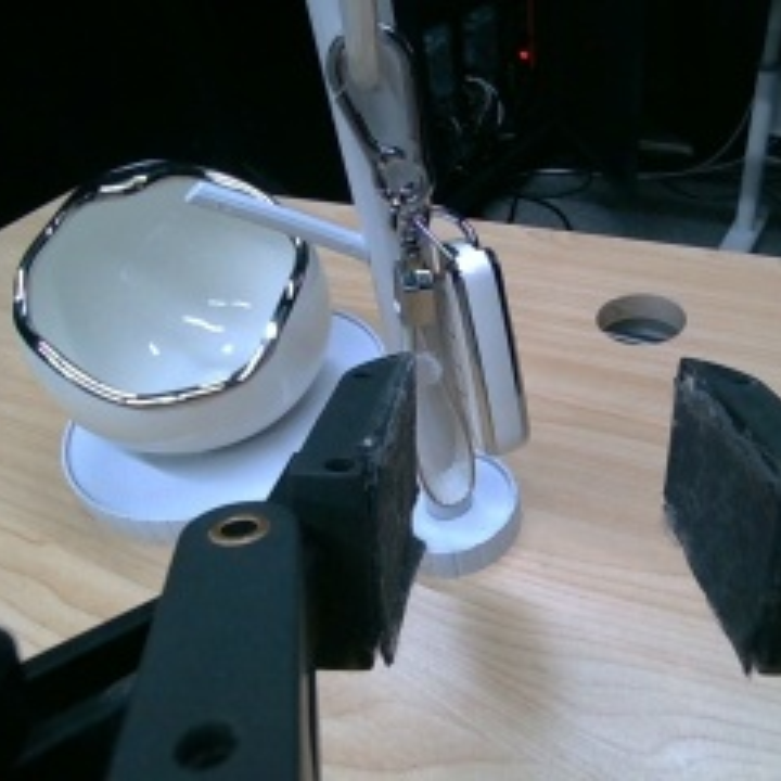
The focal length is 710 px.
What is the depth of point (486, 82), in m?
1.843
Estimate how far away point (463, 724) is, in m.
0.239
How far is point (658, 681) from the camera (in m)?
0.242
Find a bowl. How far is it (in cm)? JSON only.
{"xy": [170, 297], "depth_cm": 35.9}
